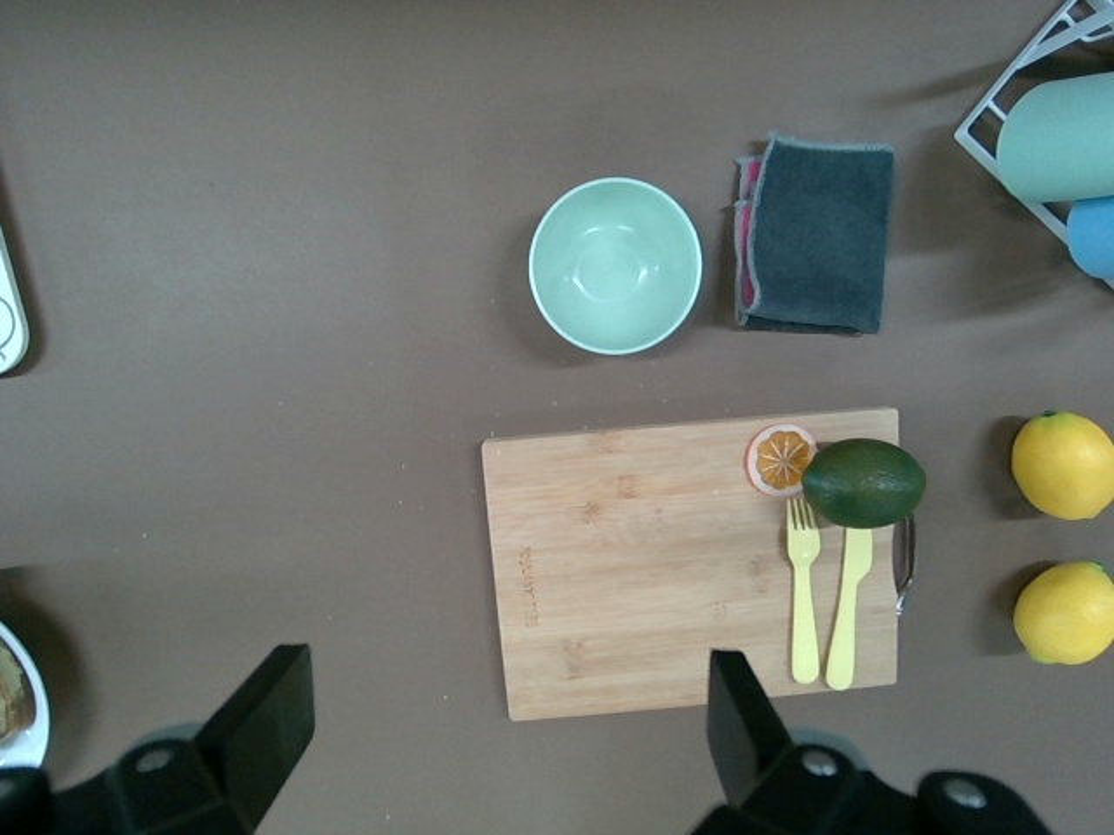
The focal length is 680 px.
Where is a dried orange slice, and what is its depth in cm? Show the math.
Pixel: (778, 453)
Endpoints: (764, 491), (792, 425)
Size in pixels = √((792 - 764)² + (491 - 425)²) = 72 px
Physical size ≈ 5.5 cm
Depth = focal length × physical size / size in pixels = 680 × 5.5 / 72 = 51.9 cm
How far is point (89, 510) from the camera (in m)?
0.533
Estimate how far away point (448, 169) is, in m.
0.501
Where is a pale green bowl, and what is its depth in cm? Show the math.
Pixel: (617, 244)
Endpoints: (615, 178), (615, 354)
Size in pixels = 354 - 178 = 176 px
Physical size ≈ 12.0 cm
Depth = focal length × physical size / size in pixels = 680 × 12.0 / 176 = 46.4 cm
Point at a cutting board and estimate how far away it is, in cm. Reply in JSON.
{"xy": [639, 561], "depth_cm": 53.8}
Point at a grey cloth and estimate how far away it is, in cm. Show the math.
Pixel: (813, 247)
Endpoints: (804, 332), (820, 144)
Size in pixels = √((820 - 804)² + (332 - 144)²) = 189 px
Physical size ≈ 13.8 cm
Depth = focal length × physical size / size in pixels = 680 × 13.8 / 189 = 49.7 cm
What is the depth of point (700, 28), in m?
0.491
